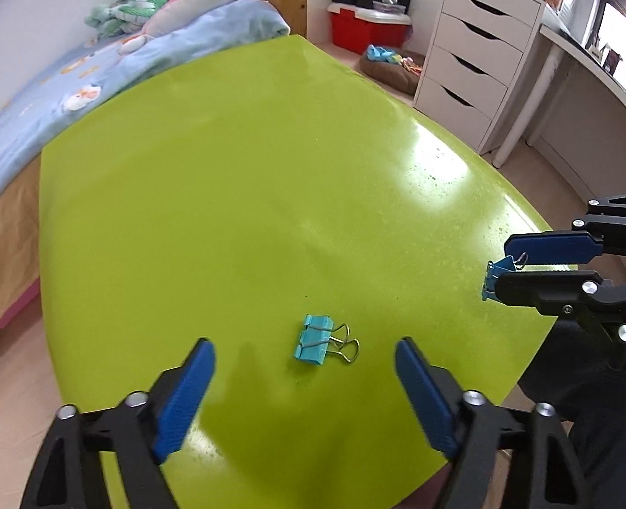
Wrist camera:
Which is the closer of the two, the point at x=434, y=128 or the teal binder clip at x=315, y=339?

the teal binder clip at x=315, y=339

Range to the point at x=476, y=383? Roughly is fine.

roughly 13 cm

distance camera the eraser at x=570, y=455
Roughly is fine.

can't see any eraser

